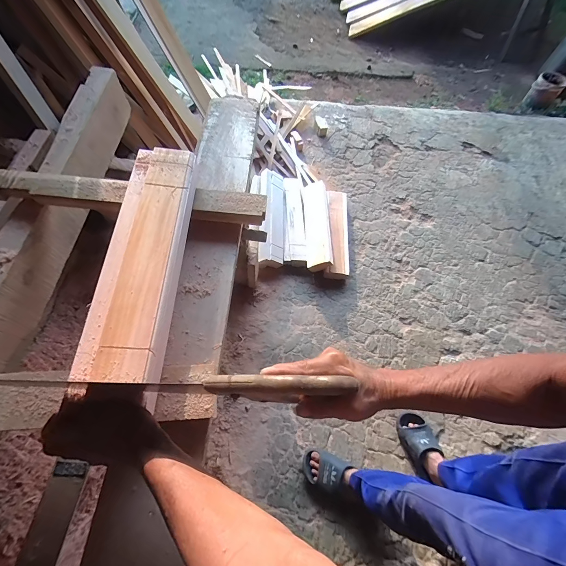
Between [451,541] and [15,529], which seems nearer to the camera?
[451,541]

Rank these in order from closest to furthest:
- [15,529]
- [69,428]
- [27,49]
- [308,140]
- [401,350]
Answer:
[69,428]
[15,529]
[27,49]
[401,350]
[308,140]

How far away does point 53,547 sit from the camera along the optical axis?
0.479 m

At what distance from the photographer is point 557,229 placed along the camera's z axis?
5.300 feet

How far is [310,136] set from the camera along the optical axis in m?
1.789

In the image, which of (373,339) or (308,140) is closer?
(373,339)

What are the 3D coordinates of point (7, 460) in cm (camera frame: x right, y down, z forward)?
(-69.8, 44.9, 76.4)

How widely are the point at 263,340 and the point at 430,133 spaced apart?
5.592ft

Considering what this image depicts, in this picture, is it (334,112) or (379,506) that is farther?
(334,112)

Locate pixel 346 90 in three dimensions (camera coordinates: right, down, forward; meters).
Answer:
(0.466, -1.418, 2.219)

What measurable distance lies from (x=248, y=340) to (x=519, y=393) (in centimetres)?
98.0

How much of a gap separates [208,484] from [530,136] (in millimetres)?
2686

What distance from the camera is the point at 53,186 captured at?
0.599m

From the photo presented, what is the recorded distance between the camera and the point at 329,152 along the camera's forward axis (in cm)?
176.5

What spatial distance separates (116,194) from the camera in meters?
0.607

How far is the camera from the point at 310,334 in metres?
1.272

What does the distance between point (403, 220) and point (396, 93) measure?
1246 mm

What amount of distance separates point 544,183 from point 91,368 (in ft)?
7.772

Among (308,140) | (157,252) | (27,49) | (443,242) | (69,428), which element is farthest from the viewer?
(308,140)

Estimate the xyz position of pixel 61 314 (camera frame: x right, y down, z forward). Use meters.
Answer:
(-0.820, 0.118, 1.114)

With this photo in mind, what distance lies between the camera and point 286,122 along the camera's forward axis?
69.54 inches

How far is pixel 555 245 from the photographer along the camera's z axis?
1571 millimetres

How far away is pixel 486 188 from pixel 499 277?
612mm
